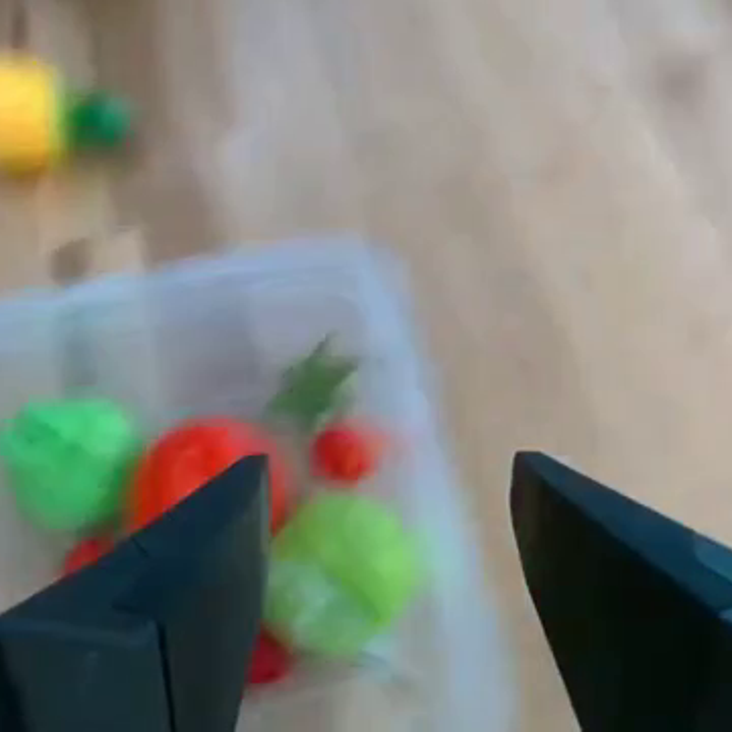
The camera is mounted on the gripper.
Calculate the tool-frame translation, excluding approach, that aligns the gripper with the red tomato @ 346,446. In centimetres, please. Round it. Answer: The alignment correction needed for the red tomato @ 346,446 in the end effector's frame is 1 centimetre to the left and 7 centimetres down.
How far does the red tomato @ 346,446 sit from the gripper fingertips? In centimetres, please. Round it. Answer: The red tomato @ 346,446 sits 16 centimetres from the gripper's fingertips.
